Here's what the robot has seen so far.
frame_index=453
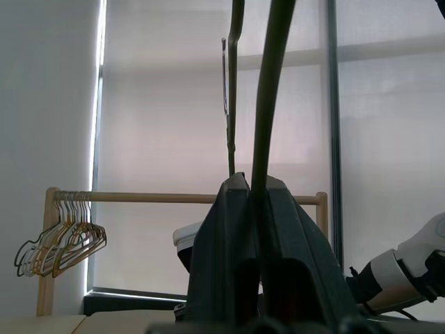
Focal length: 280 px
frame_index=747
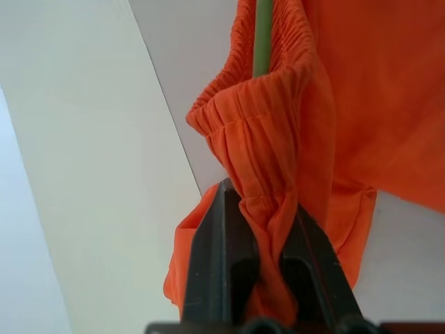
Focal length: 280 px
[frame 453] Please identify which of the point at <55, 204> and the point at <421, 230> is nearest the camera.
The point at <421, 230> is closer to the camera.
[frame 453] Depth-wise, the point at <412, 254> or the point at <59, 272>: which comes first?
The closer one is the point at <412, 254>.
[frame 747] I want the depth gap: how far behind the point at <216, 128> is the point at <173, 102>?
It's 26.0 centimeters farther away.
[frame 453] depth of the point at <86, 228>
About 80.8 centimeters.
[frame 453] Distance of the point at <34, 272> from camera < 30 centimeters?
no
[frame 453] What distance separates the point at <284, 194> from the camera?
About 7.4 centimeters from the camera.
